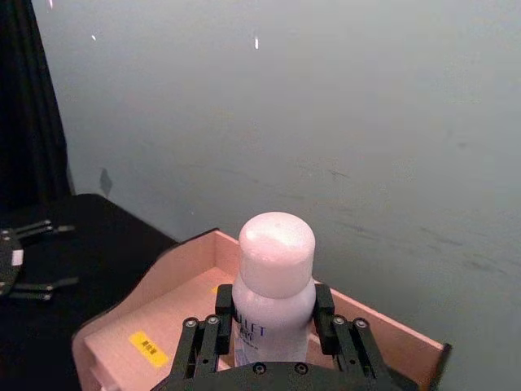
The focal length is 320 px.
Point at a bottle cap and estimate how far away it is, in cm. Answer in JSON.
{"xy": [275, 239], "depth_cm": 13.4}
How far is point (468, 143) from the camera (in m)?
0.285
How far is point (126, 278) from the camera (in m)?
0.534
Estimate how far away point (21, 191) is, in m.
0.904
